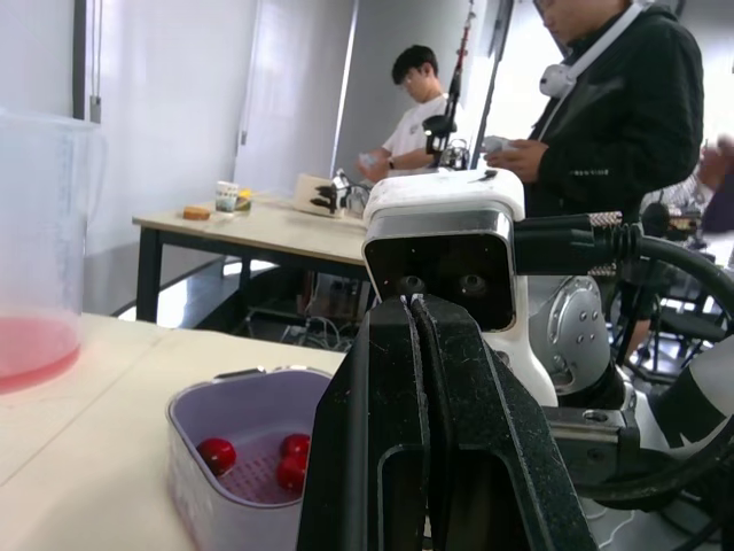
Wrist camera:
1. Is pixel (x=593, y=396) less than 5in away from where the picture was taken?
nope
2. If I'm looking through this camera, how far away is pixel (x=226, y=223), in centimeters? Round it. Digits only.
143
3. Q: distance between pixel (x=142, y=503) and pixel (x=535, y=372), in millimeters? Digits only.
308
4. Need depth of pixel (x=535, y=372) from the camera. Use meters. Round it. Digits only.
0.15
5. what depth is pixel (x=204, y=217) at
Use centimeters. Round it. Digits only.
142
